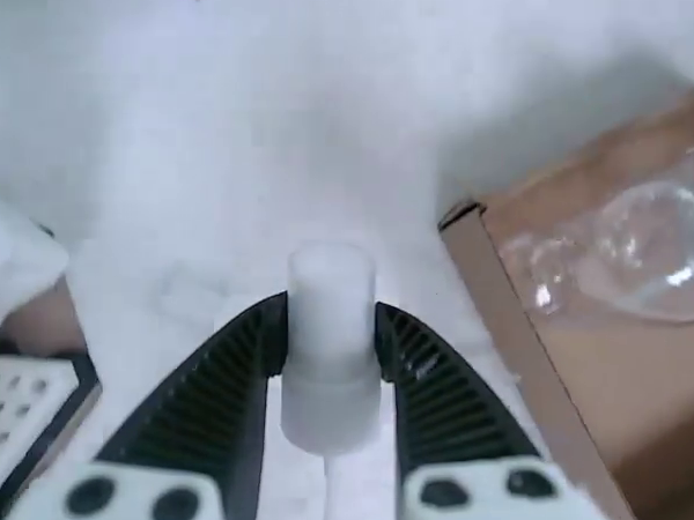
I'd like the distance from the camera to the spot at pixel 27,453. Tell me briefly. The depth is 20.3 centimeters.
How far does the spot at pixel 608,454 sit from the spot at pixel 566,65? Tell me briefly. Somewhere around 18.2 centimeters.
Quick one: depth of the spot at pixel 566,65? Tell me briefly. It's 24.6 centimeters away.
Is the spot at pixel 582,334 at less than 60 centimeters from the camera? Yep.
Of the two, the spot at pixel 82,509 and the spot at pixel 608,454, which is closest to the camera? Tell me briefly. The spot at pixel 82,509 is the nearer one.
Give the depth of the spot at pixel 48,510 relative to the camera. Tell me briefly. 7.0 centimeters, roughly.
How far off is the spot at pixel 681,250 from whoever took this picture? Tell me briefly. Roughly 24.4 centimeters from the viewpoint.
